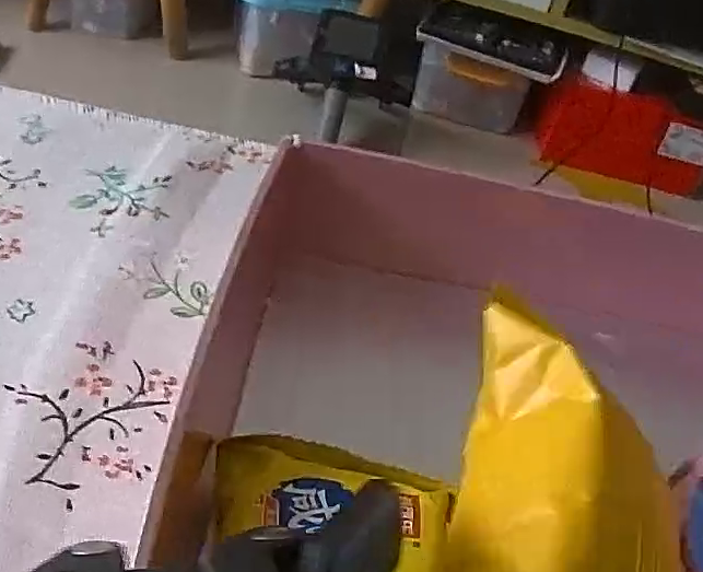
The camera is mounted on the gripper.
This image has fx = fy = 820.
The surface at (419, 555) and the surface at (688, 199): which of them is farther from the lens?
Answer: The surface at (688, 199) is farther.
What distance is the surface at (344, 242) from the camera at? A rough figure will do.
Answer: Depth: 274 millimeters.
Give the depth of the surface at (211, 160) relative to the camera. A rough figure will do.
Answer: 321 millimeters from the camera.
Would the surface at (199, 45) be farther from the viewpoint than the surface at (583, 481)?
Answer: yep
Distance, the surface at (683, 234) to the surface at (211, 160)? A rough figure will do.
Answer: My estimate is 182 millimeters.
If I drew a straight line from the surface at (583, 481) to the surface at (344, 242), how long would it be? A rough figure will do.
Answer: My estimate is 137 millimeters.
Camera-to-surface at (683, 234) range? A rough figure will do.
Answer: Roughly 264 millimeters from the viewpoint.
